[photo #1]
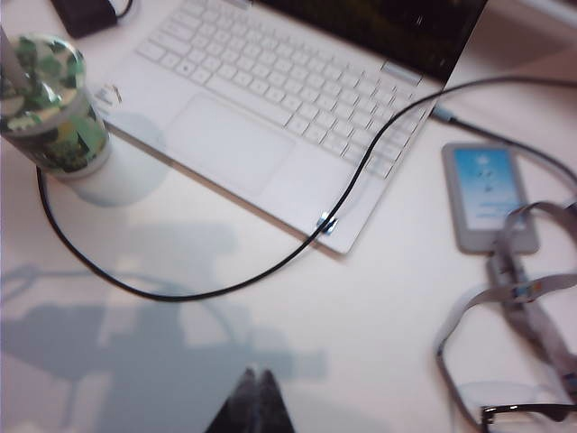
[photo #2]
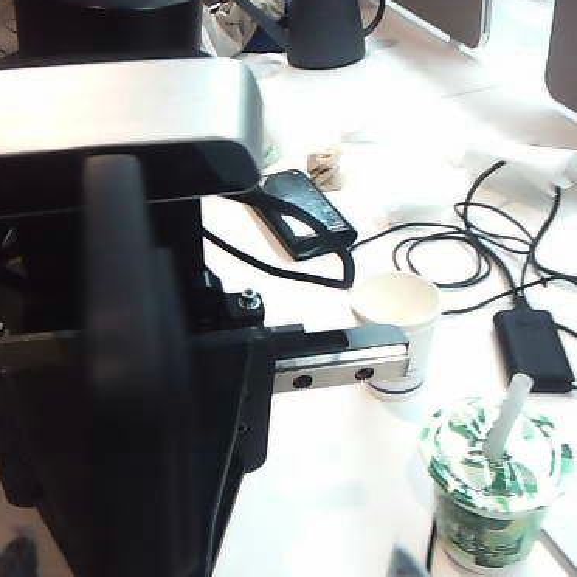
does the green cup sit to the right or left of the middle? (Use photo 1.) left
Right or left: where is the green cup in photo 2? right
